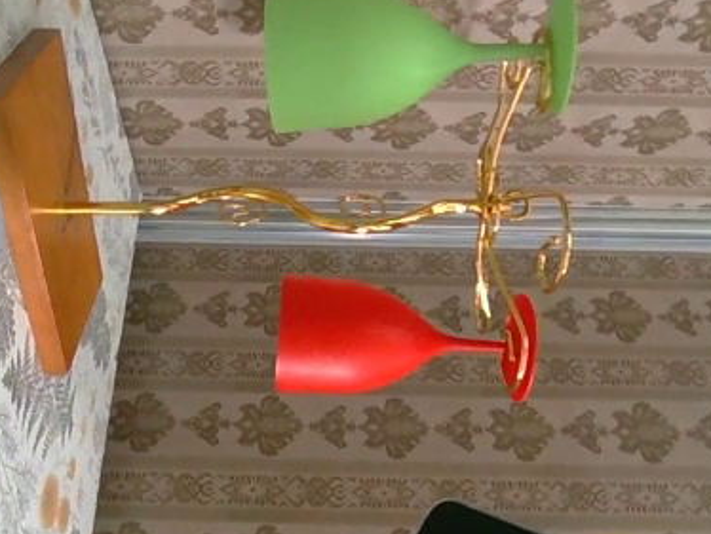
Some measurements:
Which is more close to camera, the point at column 683, row 238 or the point at column 476, row 73? Answer in JSON.
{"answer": "point at column 476, row 73"}

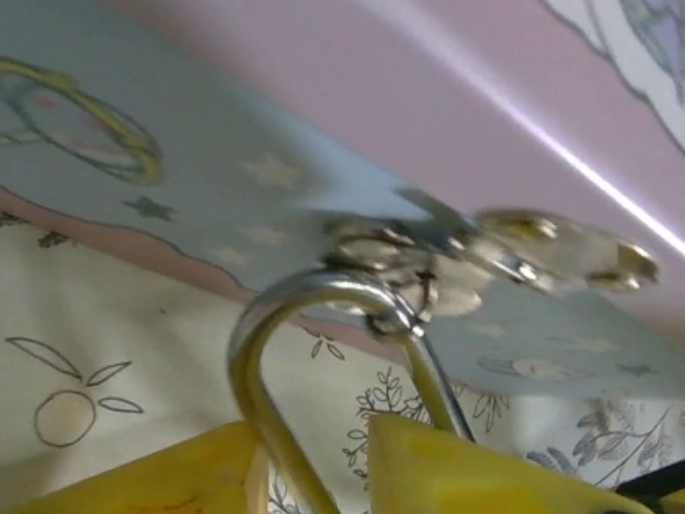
Which is more close to camera, the point at column 328, row 374 or the point at column 72, row 343? Answer in JSON.
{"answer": "point at column 72, row 343"}

